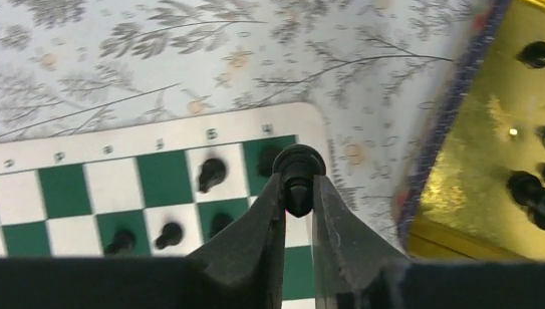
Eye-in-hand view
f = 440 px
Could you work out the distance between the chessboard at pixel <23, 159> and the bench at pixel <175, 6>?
152 mm

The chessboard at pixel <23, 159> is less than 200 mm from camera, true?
no

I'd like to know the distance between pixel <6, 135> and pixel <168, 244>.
138 mm

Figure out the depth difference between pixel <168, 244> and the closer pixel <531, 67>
59 mm

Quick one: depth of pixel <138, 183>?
303 mm

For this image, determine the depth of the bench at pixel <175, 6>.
280 mm

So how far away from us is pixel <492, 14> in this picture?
206 mm

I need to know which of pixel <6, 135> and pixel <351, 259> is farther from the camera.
pixel <6, 135>

